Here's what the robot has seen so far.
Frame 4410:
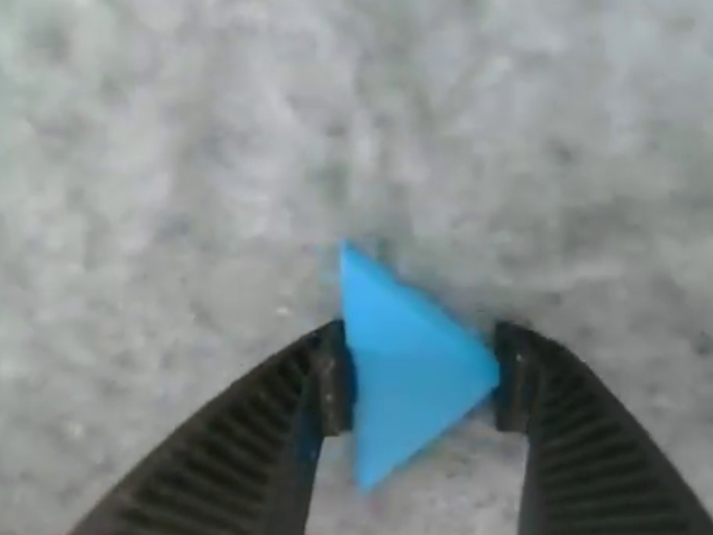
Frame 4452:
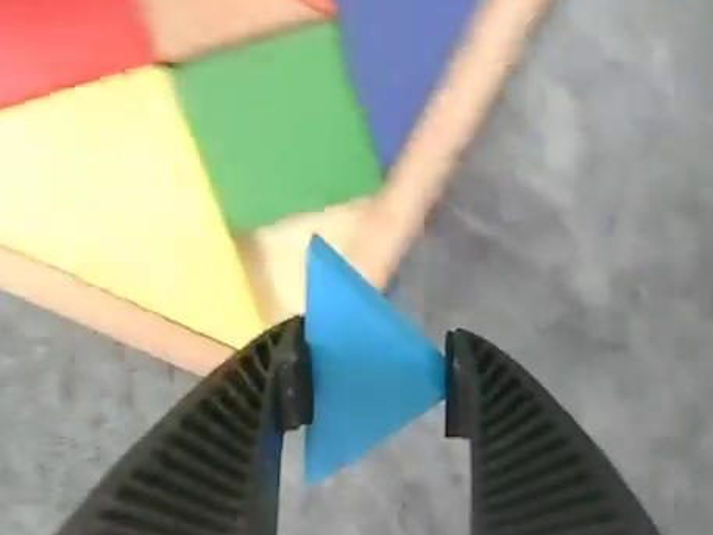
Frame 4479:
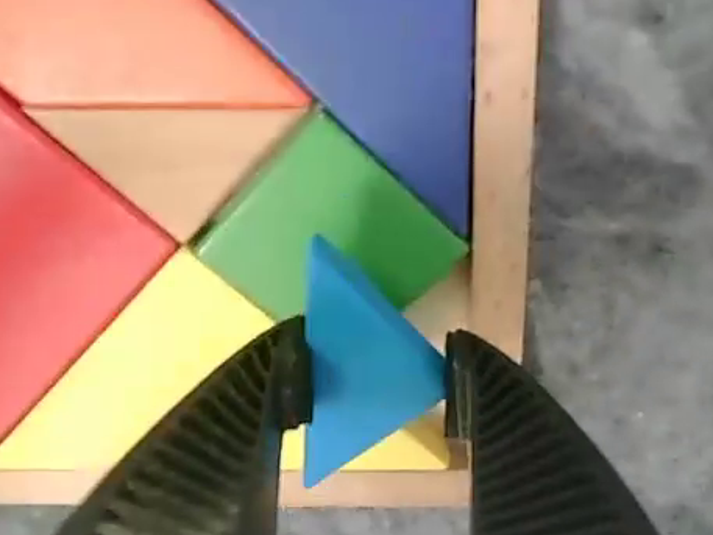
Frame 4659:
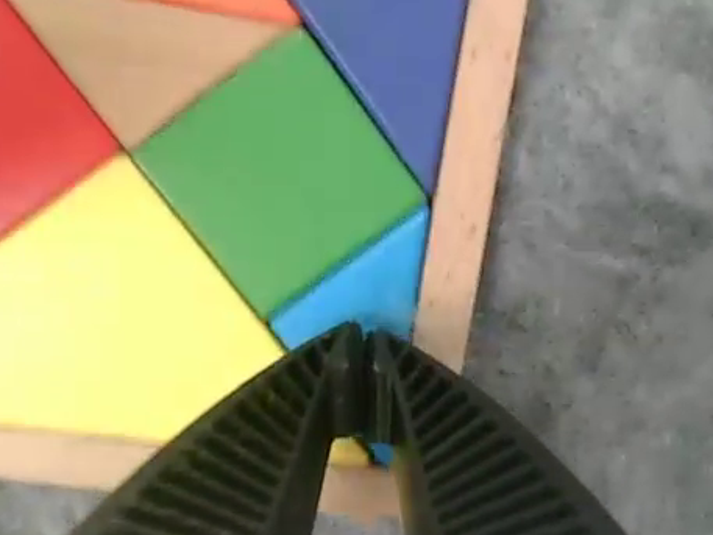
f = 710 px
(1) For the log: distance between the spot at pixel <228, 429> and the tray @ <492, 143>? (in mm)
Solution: Looks like 68 mm.
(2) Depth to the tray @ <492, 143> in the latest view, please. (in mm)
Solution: Depth: 129 mm.
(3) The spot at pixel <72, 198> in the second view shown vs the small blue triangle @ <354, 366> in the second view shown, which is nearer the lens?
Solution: It looks like the small blue triangle @ <354, 366> in the second view shown is nearer.
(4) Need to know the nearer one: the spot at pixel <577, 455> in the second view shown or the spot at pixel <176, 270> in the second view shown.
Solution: The spot at pixel <577, 455> in the second view shown.
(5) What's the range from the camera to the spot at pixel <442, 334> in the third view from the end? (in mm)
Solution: That's 180 mm.
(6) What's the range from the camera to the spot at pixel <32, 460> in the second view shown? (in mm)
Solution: Maybe 182 mm.
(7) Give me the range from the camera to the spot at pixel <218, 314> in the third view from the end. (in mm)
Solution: 167 mm.
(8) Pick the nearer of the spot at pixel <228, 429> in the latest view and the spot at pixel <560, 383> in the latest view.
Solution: Should be the spot at pixel <228, 429> in the latest view.
